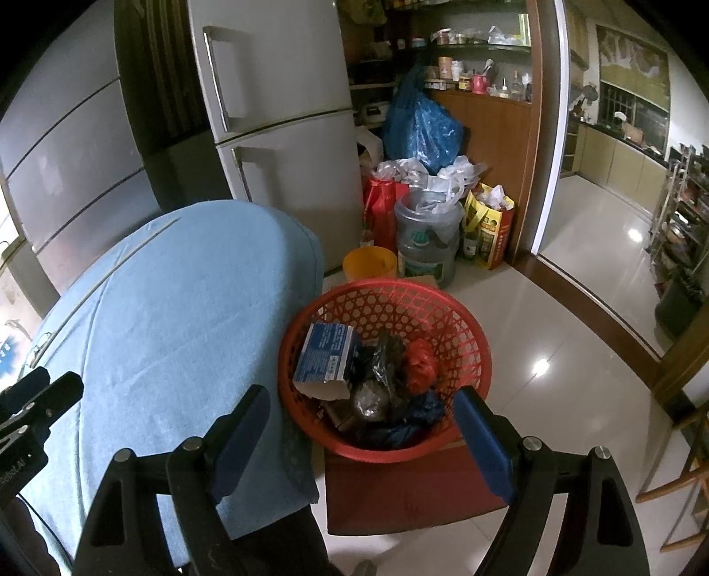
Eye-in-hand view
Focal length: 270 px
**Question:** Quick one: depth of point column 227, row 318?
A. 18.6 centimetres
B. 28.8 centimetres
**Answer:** B

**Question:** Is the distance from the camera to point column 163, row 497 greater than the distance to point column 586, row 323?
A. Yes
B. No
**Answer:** B

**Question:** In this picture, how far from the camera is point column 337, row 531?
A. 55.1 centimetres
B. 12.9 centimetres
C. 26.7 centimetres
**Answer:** C

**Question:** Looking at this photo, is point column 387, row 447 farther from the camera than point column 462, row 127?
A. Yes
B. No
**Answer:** B

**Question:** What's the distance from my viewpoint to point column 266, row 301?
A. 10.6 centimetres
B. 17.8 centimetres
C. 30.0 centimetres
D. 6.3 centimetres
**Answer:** C

